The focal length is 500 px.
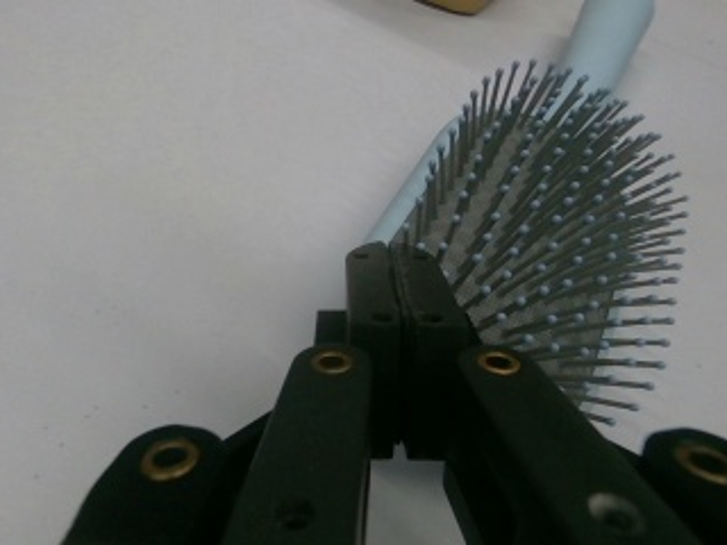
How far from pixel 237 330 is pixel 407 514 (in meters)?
0.063

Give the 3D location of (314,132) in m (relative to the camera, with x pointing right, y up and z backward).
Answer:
(-0.018, 0.051, -0.180)

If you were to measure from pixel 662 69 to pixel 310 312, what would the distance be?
8.32 inches

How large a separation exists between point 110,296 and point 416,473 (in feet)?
0.308

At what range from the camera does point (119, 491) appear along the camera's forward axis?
0.171 feet

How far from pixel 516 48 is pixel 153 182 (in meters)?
0.173

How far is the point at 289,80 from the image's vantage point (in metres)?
0.195

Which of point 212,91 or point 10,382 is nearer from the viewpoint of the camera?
point 10,382

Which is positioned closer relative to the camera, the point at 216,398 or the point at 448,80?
the point at 216,398

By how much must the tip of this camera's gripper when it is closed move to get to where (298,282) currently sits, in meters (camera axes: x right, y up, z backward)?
(-0.024, 0.003, -0.032)

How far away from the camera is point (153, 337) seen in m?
0.129

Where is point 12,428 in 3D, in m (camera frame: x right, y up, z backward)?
(-0.082, -0.037, -0.112)

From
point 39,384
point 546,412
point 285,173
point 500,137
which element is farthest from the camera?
point 285,173

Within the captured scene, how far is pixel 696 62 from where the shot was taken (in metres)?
0.242

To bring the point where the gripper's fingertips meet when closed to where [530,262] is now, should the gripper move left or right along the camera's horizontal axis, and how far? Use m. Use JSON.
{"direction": "right", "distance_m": 0.032}

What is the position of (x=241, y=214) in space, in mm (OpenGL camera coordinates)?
(-39, 18, -156)

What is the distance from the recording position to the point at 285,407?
2.47 inches

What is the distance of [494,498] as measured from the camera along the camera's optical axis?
2.58 inches

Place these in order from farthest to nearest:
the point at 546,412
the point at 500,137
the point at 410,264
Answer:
1. the point at 500,137
2. the point at 410,264
3. the point at 546,412

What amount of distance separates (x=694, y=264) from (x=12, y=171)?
0.225 metres

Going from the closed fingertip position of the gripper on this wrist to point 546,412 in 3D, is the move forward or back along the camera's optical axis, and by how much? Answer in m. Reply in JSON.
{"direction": "back", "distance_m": 0.050}

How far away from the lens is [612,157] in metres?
0.128

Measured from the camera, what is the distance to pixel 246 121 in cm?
17.9

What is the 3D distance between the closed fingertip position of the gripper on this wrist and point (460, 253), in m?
0.021

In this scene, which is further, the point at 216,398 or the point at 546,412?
the point at 216,398

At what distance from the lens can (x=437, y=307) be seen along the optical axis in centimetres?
8.3

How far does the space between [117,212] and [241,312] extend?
53mm
